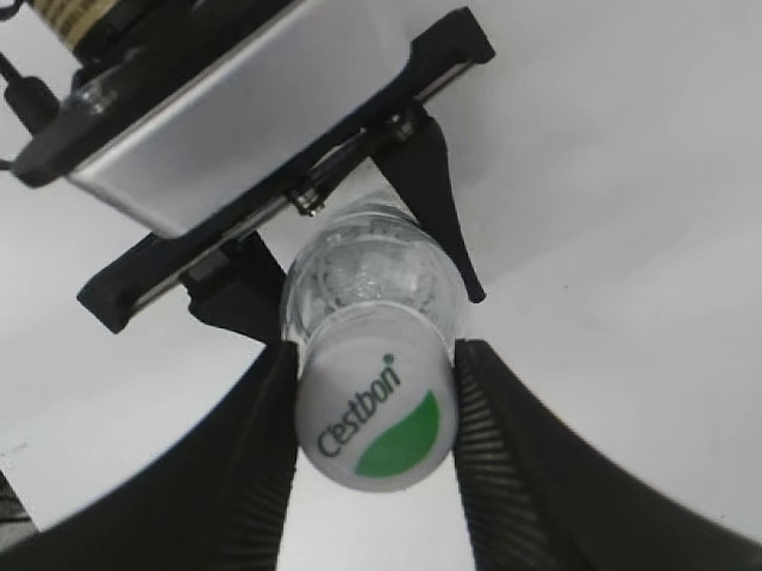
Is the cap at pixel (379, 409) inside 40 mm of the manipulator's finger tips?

yes

